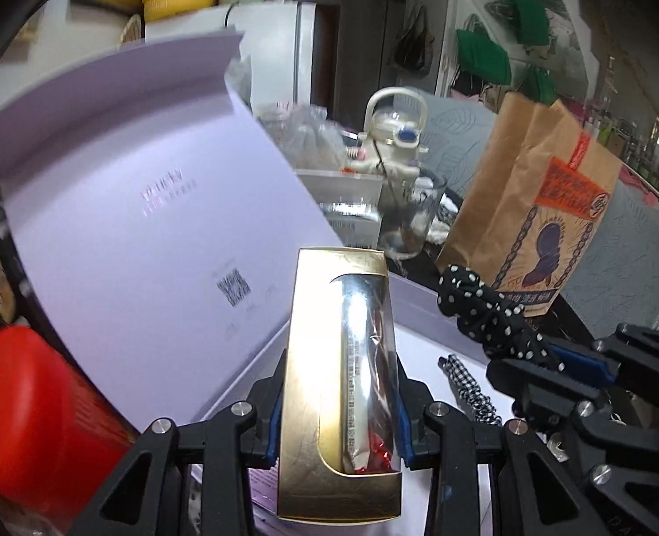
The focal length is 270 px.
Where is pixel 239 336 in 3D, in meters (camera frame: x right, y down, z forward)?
(-0.059, 0.044, 0.166)

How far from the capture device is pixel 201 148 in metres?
0.176

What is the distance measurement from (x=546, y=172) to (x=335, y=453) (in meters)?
0.225

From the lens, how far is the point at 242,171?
0.642ft

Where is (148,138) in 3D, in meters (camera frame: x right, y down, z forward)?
(-0.131, -0.096, 0.148)

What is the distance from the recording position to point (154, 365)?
12.6cm

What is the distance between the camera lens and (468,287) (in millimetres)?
102

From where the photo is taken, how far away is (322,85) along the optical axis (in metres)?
3.072

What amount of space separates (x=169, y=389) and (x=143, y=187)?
127 mm

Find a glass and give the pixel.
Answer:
(409,221)

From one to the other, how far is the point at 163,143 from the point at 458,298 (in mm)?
209

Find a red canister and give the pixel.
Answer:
(33, 425)

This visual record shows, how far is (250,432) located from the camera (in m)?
0.067

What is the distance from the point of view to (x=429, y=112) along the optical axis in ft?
2.051

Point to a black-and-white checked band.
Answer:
(469, 388)

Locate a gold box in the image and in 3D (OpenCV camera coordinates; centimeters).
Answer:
(339, 377), at (0.3, 3.3, 7.8)

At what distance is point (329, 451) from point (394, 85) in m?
2.972

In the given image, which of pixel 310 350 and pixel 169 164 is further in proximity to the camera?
pixel 169 164

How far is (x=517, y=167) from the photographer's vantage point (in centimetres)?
17.3

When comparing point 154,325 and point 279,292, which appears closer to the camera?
point 154,325

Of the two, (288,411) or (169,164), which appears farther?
(169,164)
